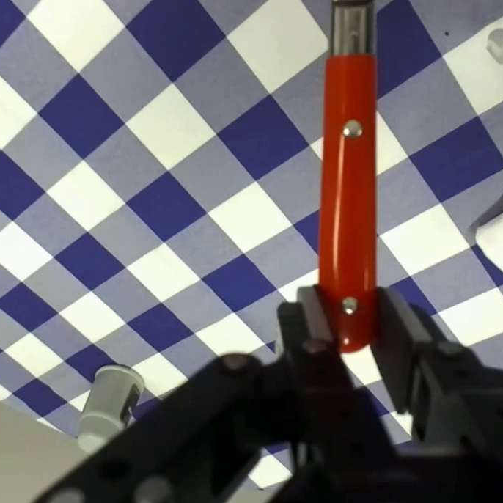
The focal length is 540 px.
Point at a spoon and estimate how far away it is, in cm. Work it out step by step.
Pixel: (348, 183)
Endpoints: (321, 176), (376, 176)
Size in pixels = 376 − 321 = 55 px
Real size ≈ 1.6 cm
Distance = focal length × real size ÷ size in pixels = 540 × 1.6 ÷ 55 = 15.7 cm
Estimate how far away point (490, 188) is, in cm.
33.1
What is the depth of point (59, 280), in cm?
43.8
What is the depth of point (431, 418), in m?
0.117
